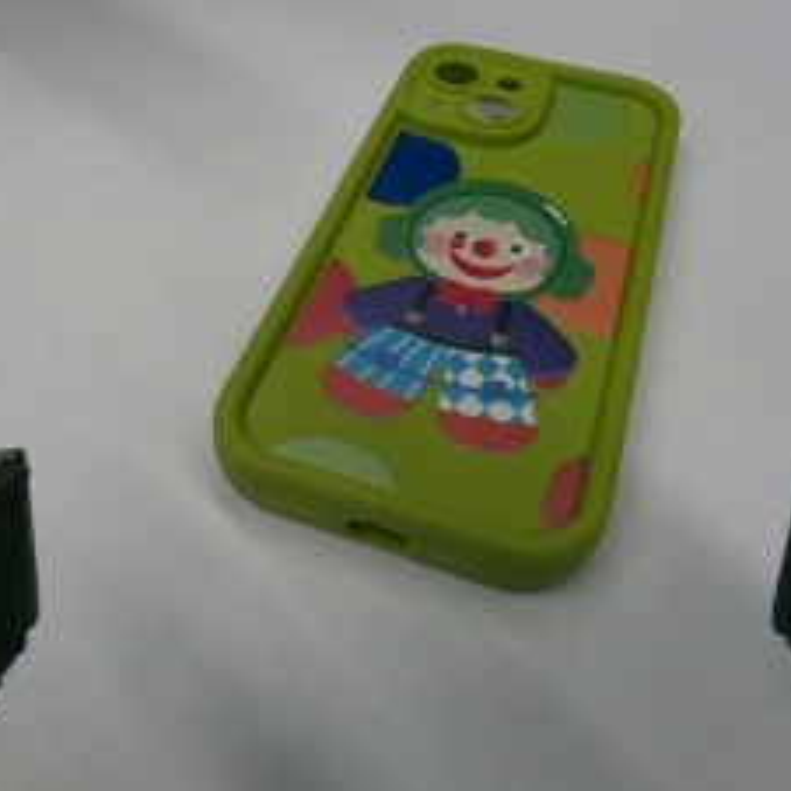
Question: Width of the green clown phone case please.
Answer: approximately 0.073 m

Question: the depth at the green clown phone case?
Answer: approximately 0.148 m

